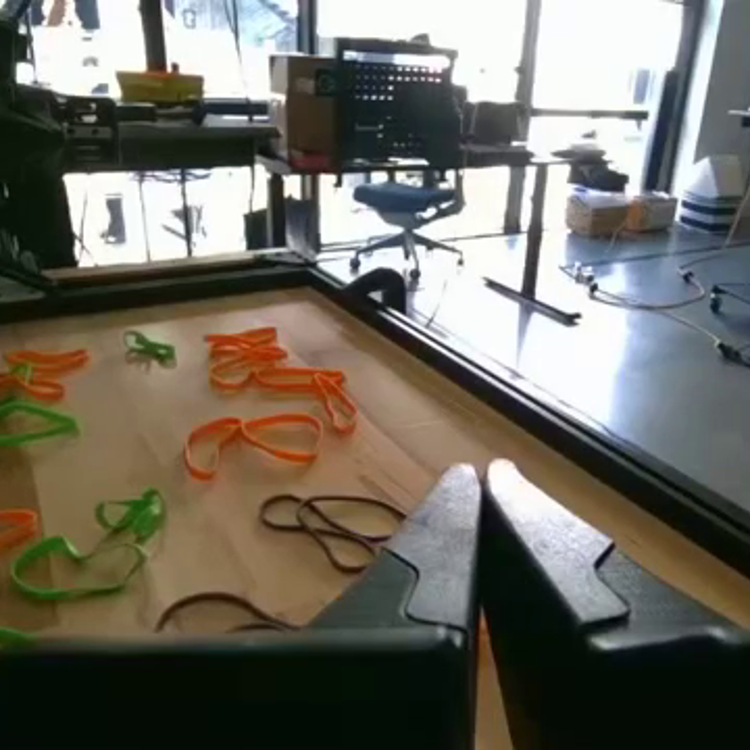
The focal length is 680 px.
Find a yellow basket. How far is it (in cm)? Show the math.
Position in the image: (146, 86)
Edges: (121, 86), (202, 90)
Apparent size = sqrt((202 - 121)**2 + (90 - 86)**2) = 81 px
Physical size ~ 14.0 cm
Distance = focal length * physical size / apparent size = 680 * 14.0 / 81 = 117.5 cm
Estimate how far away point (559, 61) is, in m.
4.597
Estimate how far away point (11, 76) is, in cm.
50.8
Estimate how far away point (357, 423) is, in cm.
50.2
